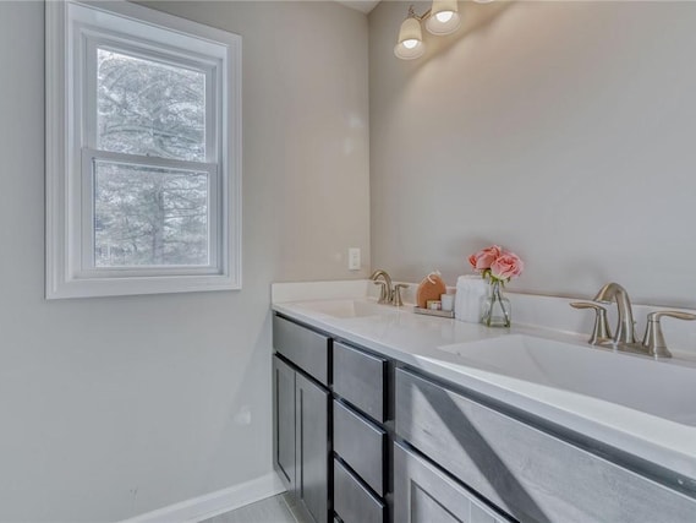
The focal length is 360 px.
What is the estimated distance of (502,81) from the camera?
1.36 meters

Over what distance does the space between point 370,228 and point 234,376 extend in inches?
42.9

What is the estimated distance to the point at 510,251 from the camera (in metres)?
1.33

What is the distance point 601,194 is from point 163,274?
5.60ft

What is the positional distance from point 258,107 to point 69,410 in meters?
1.55

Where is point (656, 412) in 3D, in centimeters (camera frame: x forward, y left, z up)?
(81, -69, -34)

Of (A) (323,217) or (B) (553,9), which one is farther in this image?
(A) (323,217)

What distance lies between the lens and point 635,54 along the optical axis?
1004 mm

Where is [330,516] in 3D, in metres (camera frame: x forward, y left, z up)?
(1.26, 0.06, -0.90)

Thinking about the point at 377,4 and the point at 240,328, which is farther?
the point at 377,4

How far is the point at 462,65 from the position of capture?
59.9 inches

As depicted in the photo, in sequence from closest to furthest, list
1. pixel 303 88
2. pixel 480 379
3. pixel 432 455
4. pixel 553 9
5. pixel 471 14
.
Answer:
pixel 480 379 < pixel 432 455 < pixel 553 9 < pixel 471 14 < pixel 303 88

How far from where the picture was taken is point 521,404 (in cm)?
63

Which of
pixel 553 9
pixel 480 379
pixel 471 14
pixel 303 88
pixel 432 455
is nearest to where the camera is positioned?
pixel 480 379

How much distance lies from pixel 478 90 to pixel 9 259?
1.90m

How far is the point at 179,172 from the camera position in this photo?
5.52 feet

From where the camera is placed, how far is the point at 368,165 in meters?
2.12

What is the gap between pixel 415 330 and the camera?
1183mm

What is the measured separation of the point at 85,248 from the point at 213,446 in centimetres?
104

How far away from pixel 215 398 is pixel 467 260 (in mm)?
1304

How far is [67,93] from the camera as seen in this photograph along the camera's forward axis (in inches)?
54.3

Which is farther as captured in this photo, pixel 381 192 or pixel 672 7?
pixel 381 192

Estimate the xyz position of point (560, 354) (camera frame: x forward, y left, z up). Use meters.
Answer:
(1.01, -0.60, -0.26)
